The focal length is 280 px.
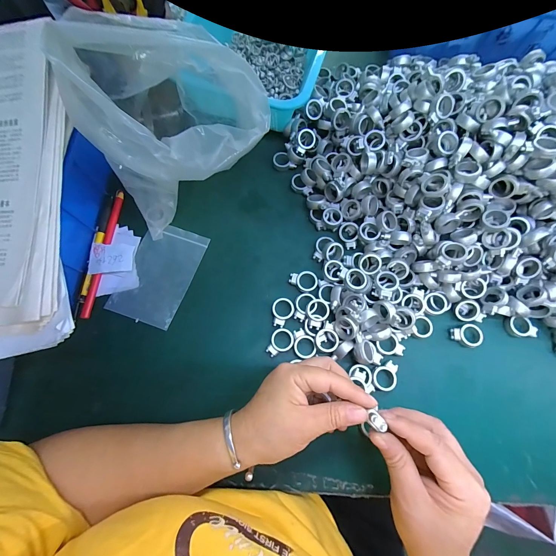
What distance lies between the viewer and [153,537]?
17.1 centimetres

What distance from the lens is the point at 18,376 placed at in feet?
1.02

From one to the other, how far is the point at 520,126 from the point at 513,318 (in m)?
0.21

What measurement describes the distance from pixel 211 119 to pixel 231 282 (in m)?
0.20

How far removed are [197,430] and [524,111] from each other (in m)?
0.45

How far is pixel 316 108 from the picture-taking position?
1.269 feet

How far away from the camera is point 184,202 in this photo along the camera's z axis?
364 millimetres

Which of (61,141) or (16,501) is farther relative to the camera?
(61,141)

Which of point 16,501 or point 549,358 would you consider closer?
point 16,501

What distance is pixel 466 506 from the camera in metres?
0.20

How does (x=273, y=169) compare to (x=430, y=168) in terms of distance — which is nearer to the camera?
(x=430, y=168)

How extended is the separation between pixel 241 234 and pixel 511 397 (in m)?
0.37

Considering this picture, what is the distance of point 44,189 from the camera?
0.23 metres

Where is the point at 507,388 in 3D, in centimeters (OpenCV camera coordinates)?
(26.2, 12.6, 31.5)

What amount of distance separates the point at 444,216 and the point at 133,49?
35.1 centimetres

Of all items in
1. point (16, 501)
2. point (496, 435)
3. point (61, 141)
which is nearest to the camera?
point (16, 501)

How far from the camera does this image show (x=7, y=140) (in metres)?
0.24

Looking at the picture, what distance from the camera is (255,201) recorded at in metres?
0.38

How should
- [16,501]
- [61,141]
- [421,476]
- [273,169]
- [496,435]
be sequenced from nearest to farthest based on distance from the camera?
1. [16,501]
2. [421,476]
3. [61,141]
4. [496,435]
5. [273,169]

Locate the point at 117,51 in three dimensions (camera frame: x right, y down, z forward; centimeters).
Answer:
(-13.7, -19.4, 23.7)

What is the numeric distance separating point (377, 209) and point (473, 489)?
28.2cm

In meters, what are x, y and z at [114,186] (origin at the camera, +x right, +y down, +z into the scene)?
(-0.209, -0.117, 0.354)

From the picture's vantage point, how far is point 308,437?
22.0 centimetres
